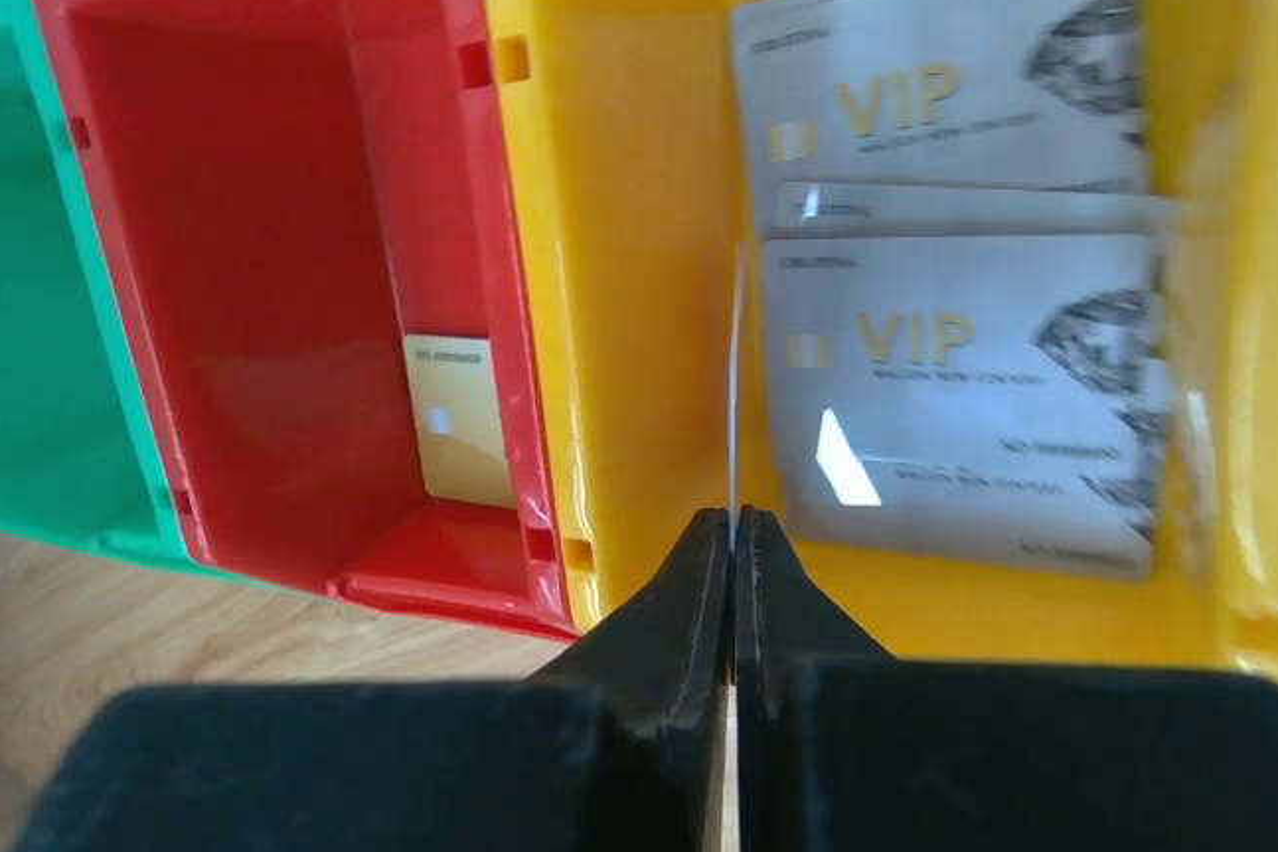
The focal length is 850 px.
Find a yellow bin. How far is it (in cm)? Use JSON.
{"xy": [642, 254], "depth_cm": 16.7}
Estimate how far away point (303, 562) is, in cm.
24.0
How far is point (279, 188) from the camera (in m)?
0.224
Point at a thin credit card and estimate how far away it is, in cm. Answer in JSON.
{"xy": [737, 372], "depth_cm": 20.6}
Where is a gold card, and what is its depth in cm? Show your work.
Pixel: (457, 416)
Opposite edges: (444, 337), (471, 502)
Apparent size = sqrt((471 - 444)^2 + (502 - 337)^2) = 167 px
Physical size: about 5.4 cm
Distance from the camera = focal length * physical size / apparent size = 850 * 5.4 / 167 = 27.5 cm
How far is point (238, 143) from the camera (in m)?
0.213
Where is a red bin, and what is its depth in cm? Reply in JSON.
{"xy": [255, 194], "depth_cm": 21.9}
